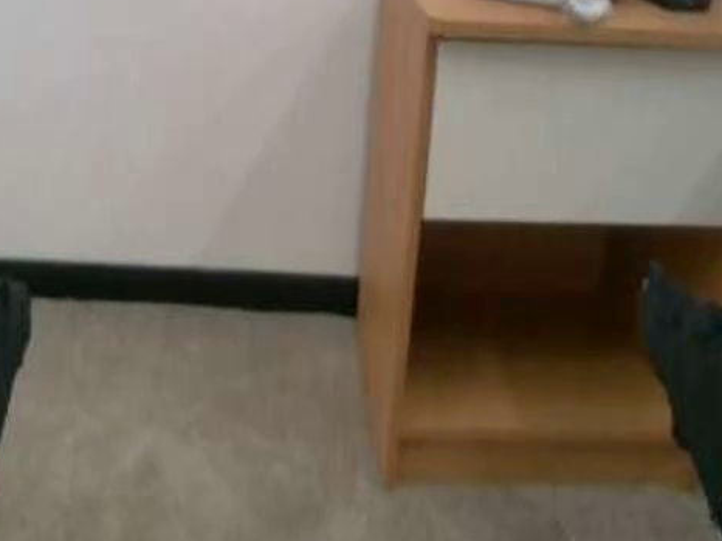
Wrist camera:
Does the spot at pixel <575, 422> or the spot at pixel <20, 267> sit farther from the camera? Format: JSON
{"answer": "spot at pixel <20, 267>"}
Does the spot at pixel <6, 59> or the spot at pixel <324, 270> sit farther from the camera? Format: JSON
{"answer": "spot at pixel <324, 270>"}
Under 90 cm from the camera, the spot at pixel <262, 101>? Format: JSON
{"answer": false}
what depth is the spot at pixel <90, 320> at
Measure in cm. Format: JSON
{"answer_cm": 115.4}
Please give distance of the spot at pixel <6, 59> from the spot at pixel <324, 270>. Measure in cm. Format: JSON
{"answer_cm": 53.9}
